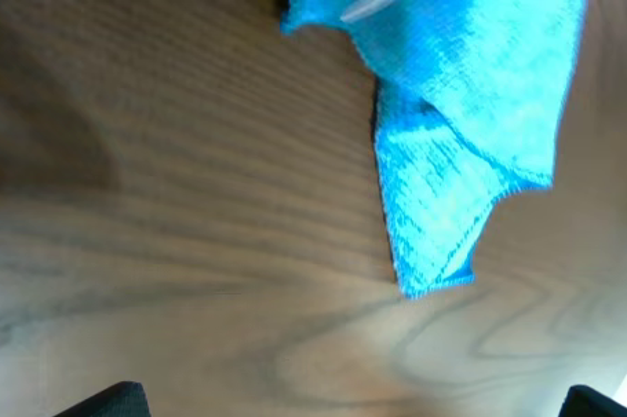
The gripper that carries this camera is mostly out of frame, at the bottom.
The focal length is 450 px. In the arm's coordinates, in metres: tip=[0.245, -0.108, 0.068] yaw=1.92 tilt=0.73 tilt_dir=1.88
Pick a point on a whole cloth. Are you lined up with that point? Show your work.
Whole cloth: pixel (470, 59)
Where the gripper would land if it went straight down: (182, 262)
Gap right in the picture ≈ 0.092 m
Gap up in the picture ≈ 0.061 m
Picture right, in the arm's axes = (cos(yaw), sin(yaw)) = (cos(1.92), sin(1.92)) = (-0.342, 0.940)
Picture up, in the arm's axes = (-sin(yaw), cos(yaw)) = (-0.940, -0.342)
Move = gap right × picture right + gap up × picture up = 0.092 × (-0.342, 0.940) + 0.061 × (-0.940, -0.342) = (-0.089, 0.066) m
Target = tip + move = (0.245, -0.108) + (-0.089, 0.066) = (0.156, -0.042) m
Distance to move = √((-0.089)² + 0.066²) = 0.111 m
Lined up (within 0.02 m)? 0.111 ≥ 0.02, so no
